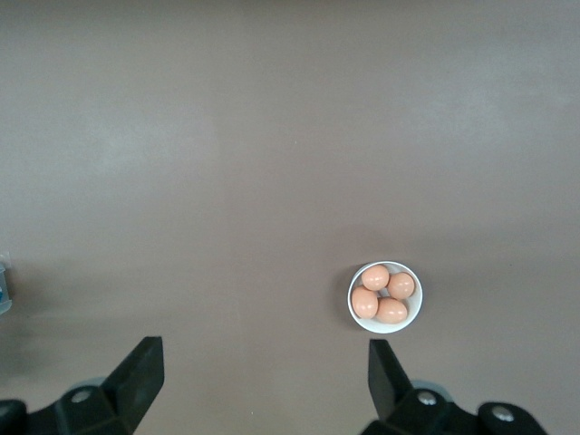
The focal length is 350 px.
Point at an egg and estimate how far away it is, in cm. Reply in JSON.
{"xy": [365, 301], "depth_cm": 54.4}
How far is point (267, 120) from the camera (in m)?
0.559
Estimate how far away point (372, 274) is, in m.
0.542
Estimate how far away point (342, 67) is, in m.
0.548
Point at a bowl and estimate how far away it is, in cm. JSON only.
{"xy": [413, 303], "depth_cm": 55.3}
